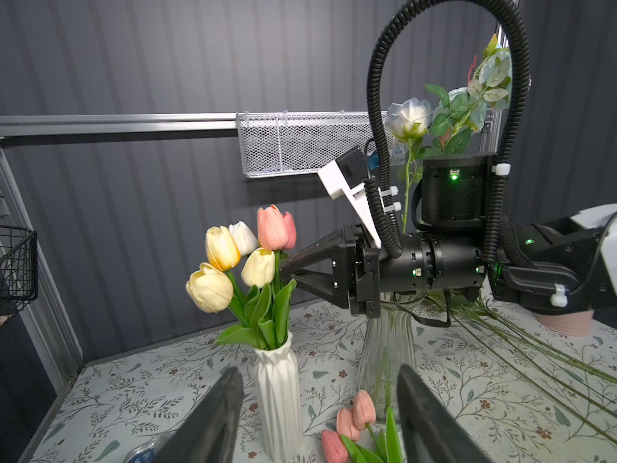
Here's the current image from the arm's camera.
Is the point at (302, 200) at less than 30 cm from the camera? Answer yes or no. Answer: No
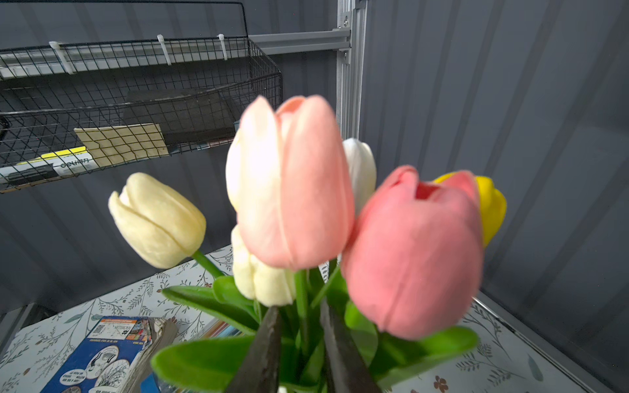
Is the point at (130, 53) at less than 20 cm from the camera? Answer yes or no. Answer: No
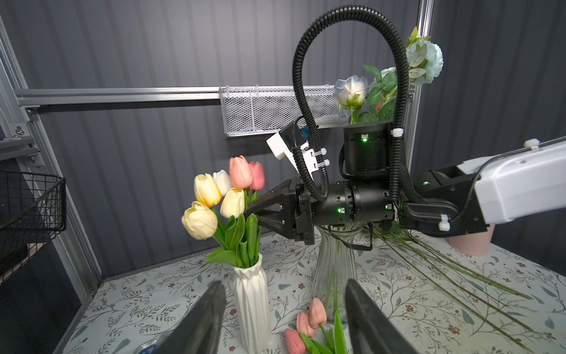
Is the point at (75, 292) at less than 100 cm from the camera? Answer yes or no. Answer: Yes
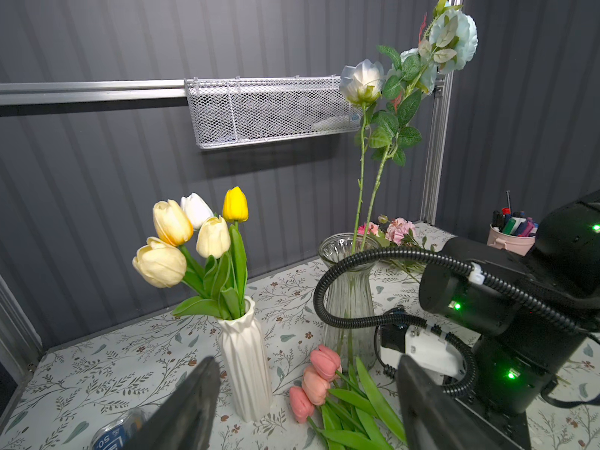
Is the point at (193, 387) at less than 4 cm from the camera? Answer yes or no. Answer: No
